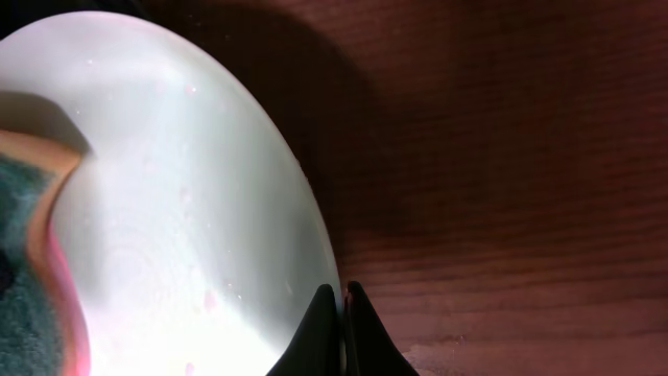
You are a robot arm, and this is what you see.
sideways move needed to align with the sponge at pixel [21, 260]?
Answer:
11.7 cm left
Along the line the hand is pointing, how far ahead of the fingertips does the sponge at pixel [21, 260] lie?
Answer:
approx. 3.1 cm
